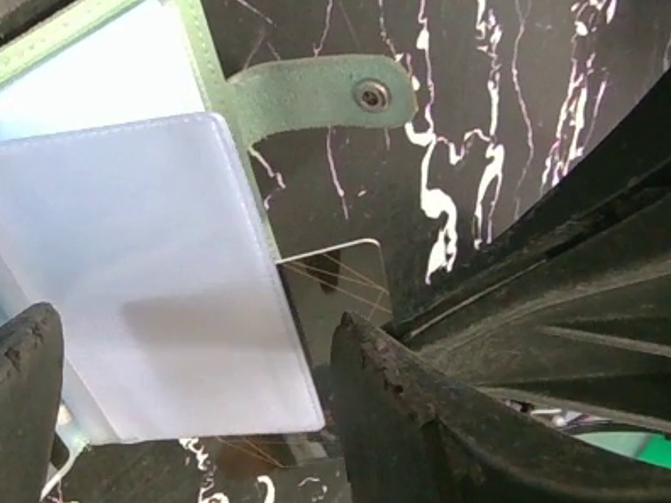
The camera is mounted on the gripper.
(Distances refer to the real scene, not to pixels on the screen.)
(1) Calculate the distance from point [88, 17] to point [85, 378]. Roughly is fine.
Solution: Looks like 0.08 meters.
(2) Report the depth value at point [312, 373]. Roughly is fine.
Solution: Roughly 0.16 meters.
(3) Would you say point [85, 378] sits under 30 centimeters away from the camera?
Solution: yes
